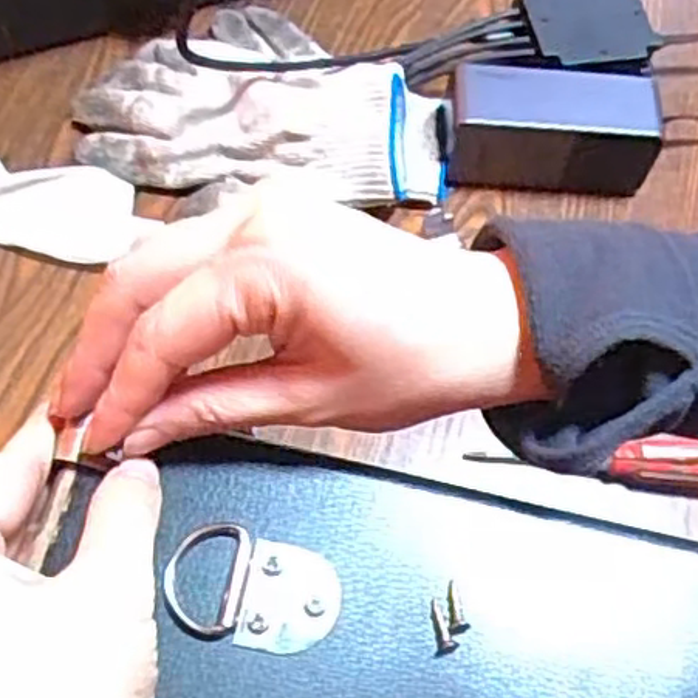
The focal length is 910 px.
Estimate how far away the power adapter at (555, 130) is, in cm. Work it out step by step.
Edge pixels: (452, 126), (663, 142)
Real size ≈ 13.1 cm
Apparent size = sqrt((663 - 452)^2 + (142 - 126)^2) = 212 px
Distance from the camera = focal length * real size / apparent size = 910 * 13.1 / 212 = 56.2 cm
